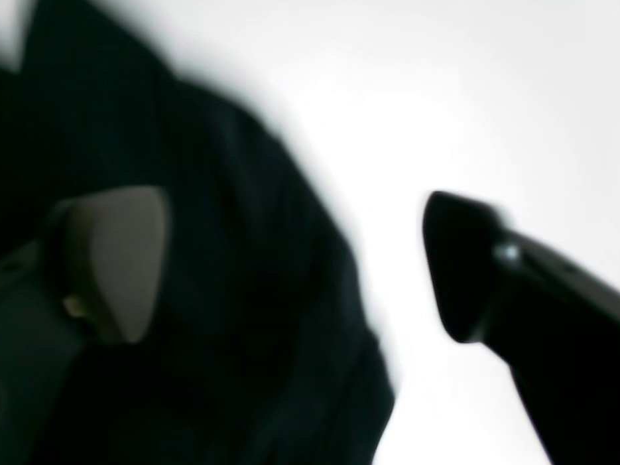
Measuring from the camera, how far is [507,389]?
8.05 inches

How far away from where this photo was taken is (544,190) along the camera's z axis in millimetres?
251

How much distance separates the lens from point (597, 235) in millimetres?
242

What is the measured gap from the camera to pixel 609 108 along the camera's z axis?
28.2cm

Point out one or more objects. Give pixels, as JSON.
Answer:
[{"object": "t-shirt", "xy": [237, 274]}]
